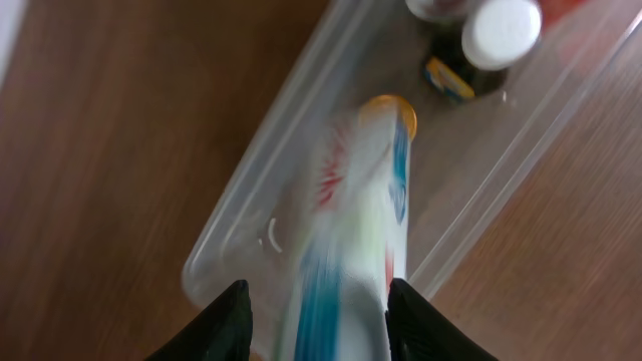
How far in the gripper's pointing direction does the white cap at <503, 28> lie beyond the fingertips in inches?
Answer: 3.5
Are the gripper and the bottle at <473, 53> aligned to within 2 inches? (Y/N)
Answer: N.
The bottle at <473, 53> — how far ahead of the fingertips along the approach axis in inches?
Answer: 3.7
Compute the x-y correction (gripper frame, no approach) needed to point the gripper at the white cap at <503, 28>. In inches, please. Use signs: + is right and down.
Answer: 3.2, -2.8
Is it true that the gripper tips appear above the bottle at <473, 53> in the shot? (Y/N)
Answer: N.
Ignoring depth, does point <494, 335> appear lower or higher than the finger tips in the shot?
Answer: Lower.
